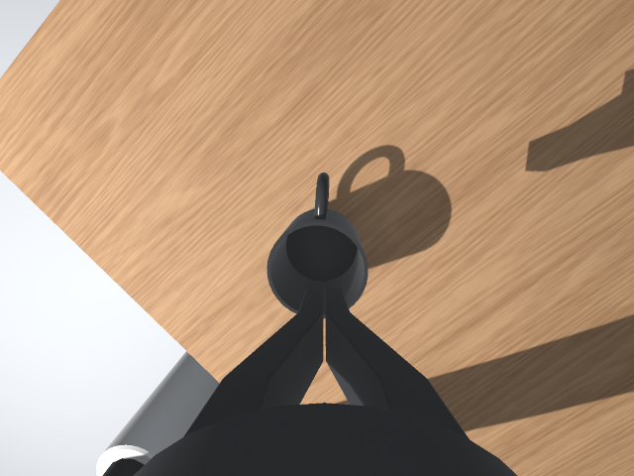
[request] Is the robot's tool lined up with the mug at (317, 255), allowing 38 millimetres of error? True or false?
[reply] true
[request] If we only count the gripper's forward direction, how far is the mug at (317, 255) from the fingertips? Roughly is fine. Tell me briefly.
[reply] 173 millimetres forward.
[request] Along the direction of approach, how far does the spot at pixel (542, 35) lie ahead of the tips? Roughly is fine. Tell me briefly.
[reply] 173 millimetres more.
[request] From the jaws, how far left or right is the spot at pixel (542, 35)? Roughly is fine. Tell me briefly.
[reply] About 194 millimetres right.
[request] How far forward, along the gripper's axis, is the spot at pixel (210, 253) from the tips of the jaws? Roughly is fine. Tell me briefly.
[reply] Close to 182 millimetres.
